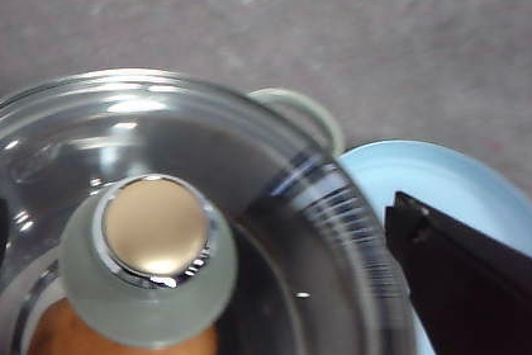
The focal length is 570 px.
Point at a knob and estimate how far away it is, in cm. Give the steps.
Pixel: (151, 258)
Edge pixels: (110, 185), (186, 339)
Span in pixels = sqrt((186 - 110)**2 + (339 - 185)**2) = 172 px
Actual span ~ 6.5 cm
Distance from the camera = focal length * actual span / span in pixels = 570 * 6.5 / 172 = 21.5 cm
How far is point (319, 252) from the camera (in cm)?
31.1
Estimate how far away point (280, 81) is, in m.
0.539
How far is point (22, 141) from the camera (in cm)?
29.6
